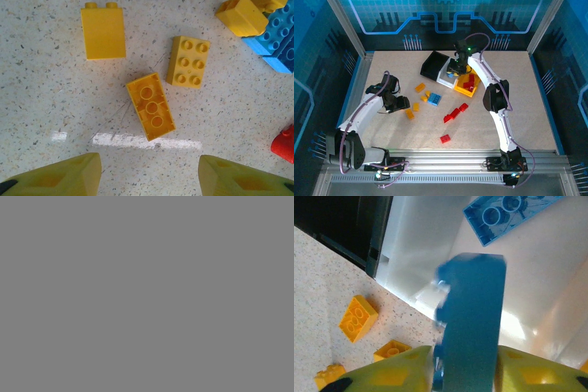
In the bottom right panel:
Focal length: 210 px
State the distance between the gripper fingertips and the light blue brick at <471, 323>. I'd put it at 2.7 centimetres.
